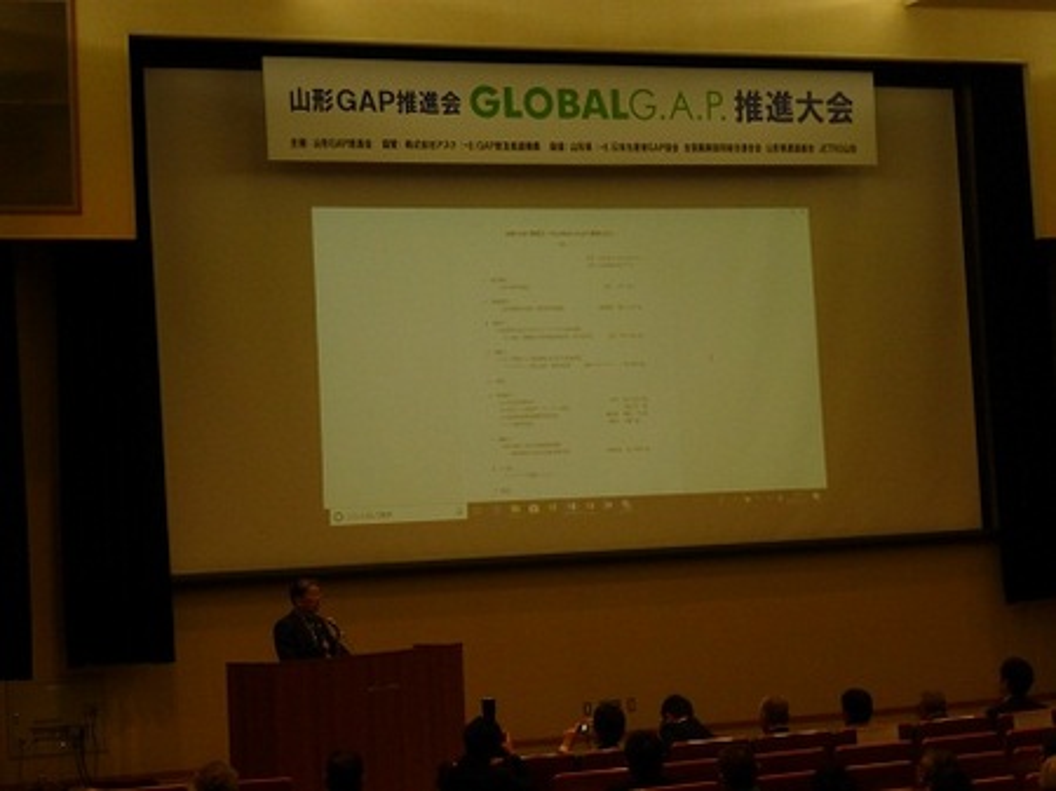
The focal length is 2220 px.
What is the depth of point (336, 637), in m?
13.950
